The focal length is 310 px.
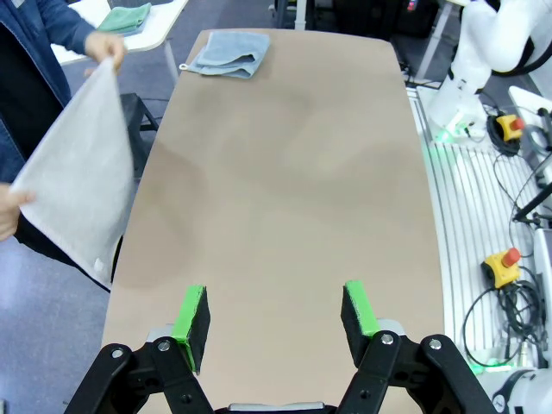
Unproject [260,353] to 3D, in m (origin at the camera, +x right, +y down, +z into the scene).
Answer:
(-0.024, 0.224, 0.466)

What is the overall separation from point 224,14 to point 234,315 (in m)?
2.744

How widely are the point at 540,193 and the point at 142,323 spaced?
2.993 feet

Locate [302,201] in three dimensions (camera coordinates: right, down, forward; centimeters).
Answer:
(5.1, -2.2, 58.6)

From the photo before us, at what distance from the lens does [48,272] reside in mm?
1393

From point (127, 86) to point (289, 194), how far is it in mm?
2028

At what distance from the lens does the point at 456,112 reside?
0.774 metres

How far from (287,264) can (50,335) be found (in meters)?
1.500

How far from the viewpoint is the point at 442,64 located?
219.2 centimetres

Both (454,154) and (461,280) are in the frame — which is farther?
(454,154)

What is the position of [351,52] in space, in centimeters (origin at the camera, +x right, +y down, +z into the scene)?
(22.0, -46.3, 80.1)

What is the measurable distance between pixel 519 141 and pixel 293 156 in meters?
0.858

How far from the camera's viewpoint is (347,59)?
78.5 cm

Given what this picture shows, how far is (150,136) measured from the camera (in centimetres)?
175.3

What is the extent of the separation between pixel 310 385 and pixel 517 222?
0.750 m

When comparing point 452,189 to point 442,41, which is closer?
point 452,189

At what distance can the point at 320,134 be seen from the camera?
0.658 m

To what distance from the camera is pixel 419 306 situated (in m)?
0.496

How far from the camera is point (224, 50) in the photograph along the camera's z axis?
2.521 ft

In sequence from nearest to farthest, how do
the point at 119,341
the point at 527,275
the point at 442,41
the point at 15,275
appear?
the point at 119,341 < the point at 527,275 < the point at 15,275 < the point at 442,41

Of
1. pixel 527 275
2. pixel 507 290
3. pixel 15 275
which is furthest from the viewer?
pixel 15 275

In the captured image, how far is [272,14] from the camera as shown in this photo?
92.81 inches

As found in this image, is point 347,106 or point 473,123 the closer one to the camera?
point 347,106
